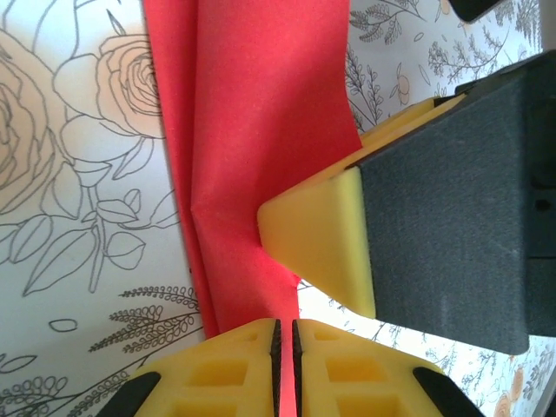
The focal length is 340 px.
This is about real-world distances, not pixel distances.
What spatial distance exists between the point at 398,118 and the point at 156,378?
0.098 meters

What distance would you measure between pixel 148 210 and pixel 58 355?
1.49 inches

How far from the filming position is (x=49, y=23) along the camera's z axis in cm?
7.2

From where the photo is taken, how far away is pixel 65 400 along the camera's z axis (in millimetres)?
76

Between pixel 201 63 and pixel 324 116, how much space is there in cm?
3.8

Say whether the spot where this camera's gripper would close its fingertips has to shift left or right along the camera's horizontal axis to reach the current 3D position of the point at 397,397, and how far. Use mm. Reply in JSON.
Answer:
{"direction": "right", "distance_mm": 17}

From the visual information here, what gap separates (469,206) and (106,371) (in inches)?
3.58

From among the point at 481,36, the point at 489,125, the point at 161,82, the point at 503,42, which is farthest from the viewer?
the point at 503,42

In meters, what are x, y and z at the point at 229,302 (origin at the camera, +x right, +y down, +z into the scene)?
(-0.015, 0.027, 0.098)

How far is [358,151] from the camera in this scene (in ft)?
0.291

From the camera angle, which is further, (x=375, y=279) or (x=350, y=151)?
(x=350, y=151)

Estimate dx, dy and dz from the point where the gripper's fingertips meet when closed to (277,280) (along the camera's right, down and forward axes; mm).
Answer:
(-3, -12, 14)

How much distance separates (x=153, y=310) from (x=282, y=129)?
0.061 m

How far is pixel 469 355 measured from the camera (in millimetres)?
220

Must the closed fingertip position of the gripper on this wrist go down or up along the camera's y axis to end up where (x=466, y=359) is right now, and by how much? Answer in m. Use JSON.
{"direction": "down", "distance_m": 0.063}

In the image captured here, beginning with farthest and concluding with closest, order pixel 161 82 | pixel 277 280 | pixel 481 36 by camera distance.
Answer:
pixel 481 36 > pixel 277 280 > pixel 161 82

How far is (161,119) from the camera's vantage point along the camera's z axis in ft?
0.289

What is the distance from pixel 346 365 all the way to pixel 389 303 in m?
0.016

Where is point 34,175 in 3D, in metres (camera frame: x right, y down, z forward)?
(-0.052, -0.007, 0.071)

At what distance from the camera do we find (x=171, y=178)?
0.296 feet

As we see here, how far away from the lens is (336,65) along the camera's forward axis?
0.323 ft

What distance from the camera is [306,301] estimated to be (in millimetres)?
124

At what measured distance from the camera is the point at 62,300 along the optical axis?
0.247 feet

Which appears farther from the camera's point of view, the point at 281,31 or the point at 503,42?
the point at 503,42

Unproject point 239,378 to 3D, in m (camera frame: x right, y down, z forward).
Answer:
(-0.009, 0.035, 0.070)

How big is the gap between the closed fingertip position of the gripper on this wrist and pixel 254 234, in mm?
30

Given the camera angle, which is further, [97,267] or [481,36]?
[481,36]
